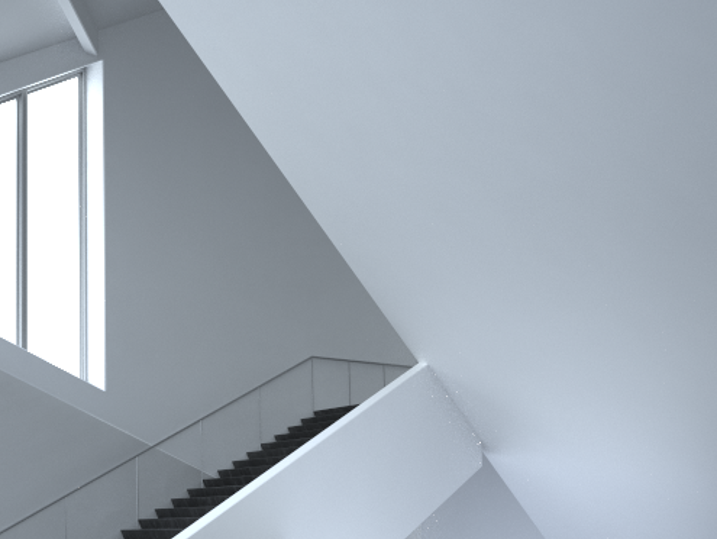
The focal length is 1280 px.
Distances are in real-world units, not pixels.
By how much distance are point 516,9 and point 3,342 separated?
40.6 feet

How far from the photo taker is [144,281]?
897 inches

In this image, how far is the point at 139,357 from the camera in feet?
73.7

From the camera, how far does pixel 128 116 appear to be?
23.1 metres

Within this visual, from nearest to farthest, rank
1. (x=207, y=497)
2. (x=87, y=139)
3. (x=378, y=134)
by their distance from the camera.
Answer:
(x=378, y=134) < (x=207, y=497) < (x=87, y=139)

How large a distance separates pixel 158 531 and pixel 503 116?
427 inches

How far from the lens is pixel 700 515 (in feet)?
54.8

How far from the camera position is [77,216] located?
22651 millimetres

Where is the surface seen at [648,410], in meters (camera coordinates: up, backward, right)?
(-1.68, -15.21, 3.44)

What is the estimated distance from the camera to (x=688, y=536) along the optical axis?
17.6 meters

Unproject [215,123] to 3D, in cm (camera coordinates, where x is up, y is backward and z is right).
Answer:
(277, -2473, -274)

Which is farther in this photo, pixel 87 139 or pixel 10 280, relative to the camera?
pixel 87 139

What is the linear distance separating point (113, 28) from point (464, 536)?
40.2 ft

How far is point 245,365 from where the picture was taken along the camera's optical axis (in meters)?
24.4

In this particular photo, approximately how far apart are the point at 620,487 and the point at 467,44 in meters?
8.46

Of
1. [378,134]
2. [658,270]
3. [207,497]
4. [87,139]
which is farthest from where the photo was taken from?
[87,139]

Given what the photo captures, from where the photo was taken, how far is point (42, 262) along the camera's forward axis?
2195 centimetres

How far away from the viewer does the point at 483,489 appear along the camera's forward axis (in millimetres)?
26011

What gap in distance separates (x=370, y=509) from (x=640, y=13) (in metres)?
9.35

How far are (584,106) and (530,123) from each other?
87 centimetres

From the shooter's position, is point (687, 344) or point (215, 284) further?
point (215, 284)

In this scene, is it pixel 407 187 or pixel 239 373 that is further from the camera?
pixel 239 373

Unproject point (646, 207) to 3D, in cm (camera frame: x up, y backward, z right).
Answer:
(55, -1176, 262)
